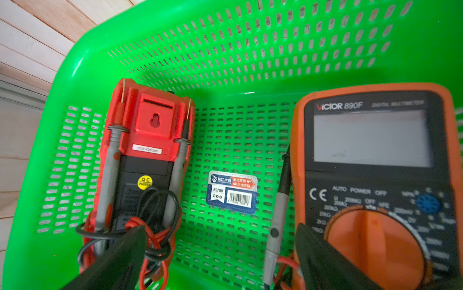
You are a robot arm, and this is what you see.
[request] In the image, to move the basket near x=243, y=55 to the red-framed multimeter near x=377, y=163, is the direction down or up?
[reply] down
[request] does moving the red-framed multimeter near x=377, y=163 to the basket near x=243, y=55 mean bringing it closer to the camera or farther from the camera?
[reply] farther
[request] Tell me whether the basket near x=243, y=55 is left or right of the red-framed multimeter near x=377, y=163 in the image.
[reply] left
